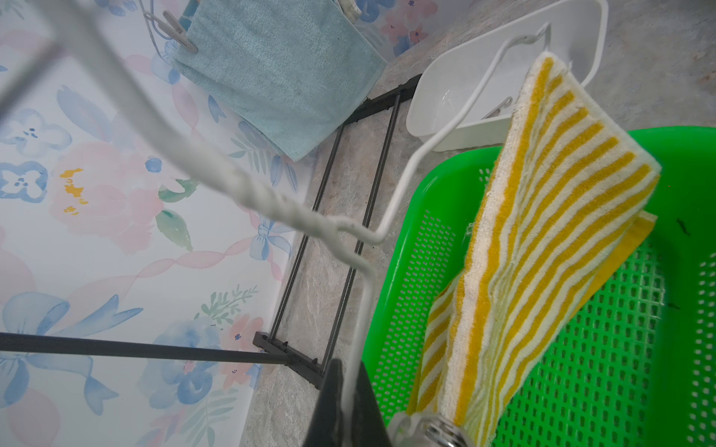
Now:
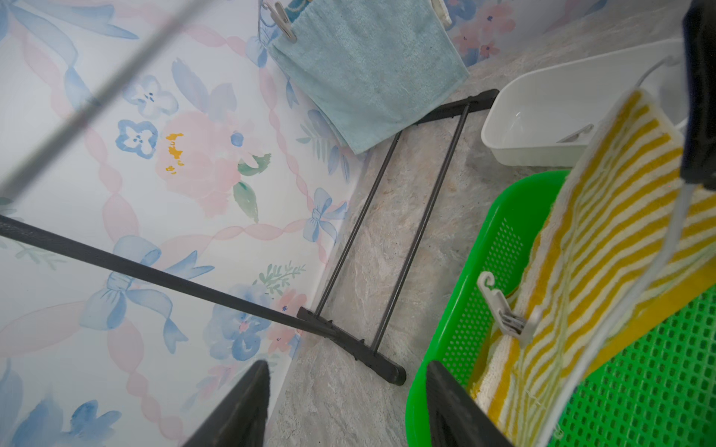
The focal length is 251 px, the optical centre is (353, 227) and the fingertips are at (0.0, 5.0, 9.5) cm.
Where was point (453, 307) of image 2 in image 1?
[379, 317]
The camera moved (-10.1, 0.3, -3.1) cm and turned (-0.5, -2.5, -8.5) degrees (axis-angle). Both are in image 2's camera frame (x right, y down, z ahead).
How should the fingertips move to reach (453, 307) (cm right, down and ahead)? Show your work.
Match in image 1: (379, 317)
Lens distortion: small
Without the rotation = (379, 317) rotated by (0.5, 2.5, 8.5) degrees = (377, 319)
Parallax in x = 377 - 453 = -76 px
Pixels from centre = 377 - 353 = 24 px
Depth = (focal length × move right - pixels from centre × move ahead) / parallax = (251 × (-10.1) - 24 × (-3.1)) / (-76) = (-2535.1 - (-74.4)) / (-76) = -2460.7 / (-76) = 32.4 cm
Right of the camera ≈ 13.0 cm
Down from the camera ≈ 9.7 cm
From the fingertips = (right, down, depth) - fingertips = (13.0, 9.7, 32.4) - (0.0, 5.0, 9.5) = (13.0, 4.7, 22.9) cm
Between the fingers? no
